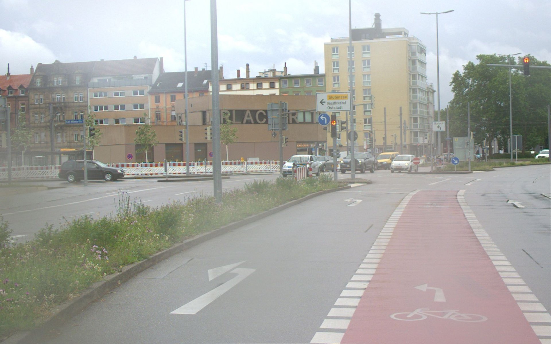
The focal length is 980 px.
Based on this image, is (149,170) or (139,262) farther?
(149,170)

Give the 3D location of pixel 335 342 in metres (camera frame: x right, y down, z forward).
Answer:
(0.51, 1.43, 8.14)

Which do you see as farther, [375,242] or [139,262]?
[375,242]

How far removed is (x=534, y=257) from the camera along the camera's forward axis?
15189mm

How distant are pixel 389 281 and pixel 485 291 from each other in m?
1.18

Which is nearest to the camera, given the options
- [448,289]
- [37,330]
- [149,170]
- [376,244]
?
[37,330]

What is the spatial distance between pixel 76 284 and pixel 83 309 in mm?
397

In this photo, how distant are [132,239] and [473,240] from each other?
6.83 m

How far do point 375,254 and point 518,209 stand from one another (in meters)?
12.9

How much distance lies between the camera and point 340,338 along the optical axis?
27.3 feet

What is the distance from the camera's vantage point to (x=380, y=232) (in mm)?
19667

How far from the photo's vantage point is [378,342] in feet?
26.7

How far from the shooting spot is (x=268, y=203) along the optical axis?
1002 inches

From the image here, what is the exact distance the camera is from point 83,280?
34.3 feet

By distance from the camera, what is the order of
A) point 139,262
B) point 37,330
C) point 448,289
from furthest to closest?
1. point 139,262
2. point 448,289
3. point 37,330

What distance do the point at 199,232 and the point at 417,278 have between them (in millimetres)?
6101

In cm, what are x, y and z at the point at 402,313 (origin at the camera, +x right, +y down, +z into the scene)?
(126, 142, 965)

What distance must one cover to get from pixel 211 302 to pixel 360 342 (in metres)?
2.45

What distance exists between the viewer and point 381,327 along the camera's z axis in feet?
29.3

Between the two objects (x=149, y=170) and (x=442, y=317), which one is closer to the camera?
(x=442, y=317)

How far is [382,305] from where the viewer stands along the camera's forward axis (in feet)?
33.9

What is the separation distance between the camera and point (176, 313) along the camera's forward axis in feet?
31.7

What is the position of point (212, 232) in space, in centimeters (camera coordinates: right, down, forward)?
(-113, 118, 1817)
